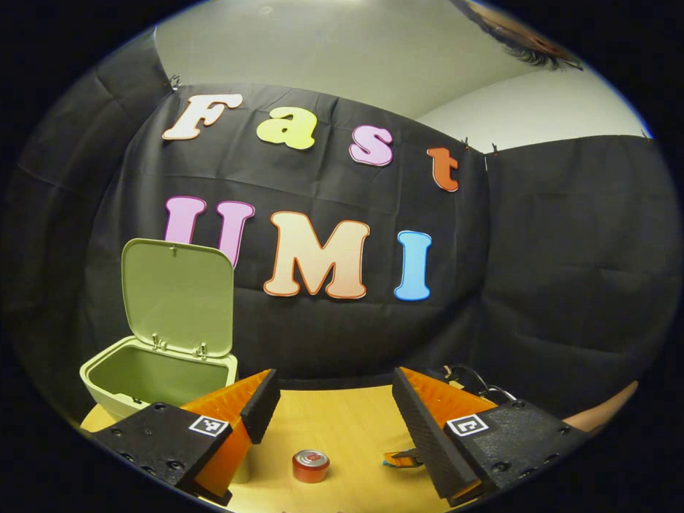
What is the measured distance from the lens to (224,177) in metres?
0.63

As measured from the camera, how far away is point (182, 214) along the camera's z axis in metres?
0.58

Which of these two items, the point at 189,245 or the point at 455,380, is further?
the point at 455,380

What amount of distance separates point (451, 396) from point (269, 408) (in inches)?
4.14

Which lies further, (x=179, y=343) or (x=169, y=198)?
(x=169, y=198)

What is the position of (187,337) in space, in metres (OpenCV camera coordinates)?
(-0.239, 0.143, 0.277)

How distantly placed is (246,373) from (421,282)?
0.72 metres

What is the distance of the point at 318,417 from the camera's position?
458mm

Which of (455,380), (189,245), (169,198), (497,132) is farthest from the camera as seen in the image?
(497,132)

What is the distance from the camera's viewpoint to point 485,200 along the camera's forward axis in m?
0.91

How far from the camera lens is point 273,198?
2.228 feet

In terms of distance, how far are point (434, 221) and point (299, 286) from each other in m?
0.58

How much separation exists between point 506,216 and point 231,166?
1.13m

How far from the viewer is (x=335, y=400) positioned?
553 mm

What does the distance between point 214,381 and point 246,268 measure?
1.348 feet

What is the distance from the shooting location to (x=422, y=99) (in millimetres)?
1594

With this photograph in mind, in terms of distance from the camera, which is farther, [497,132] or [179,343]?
[497,132]

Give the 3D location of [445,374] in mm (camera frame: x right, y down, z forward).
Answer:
(413, 528, 728)

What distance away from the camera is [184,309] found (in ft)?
0.89

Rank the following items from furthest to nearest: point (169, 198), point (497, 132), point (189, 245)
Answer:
point (497, 132) > point (169, 198) > point (189, 245)

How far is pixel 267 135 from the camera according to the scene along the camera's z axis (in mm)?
690

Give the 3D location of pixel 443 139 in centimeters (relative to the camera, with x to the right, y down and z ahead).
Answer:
(51.3, -66.9, 93.1)

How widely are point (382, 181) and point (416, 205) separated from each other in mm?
164
